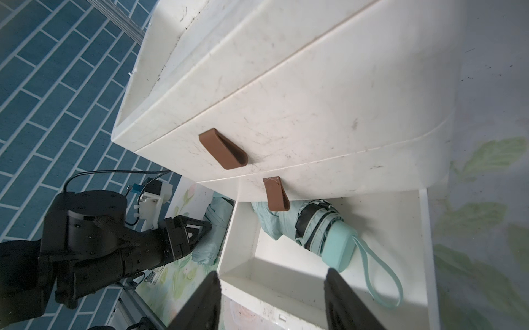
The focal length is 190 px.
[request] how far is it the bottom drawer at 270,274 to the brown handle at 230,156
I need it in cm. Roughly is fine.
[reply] 23 centimeters
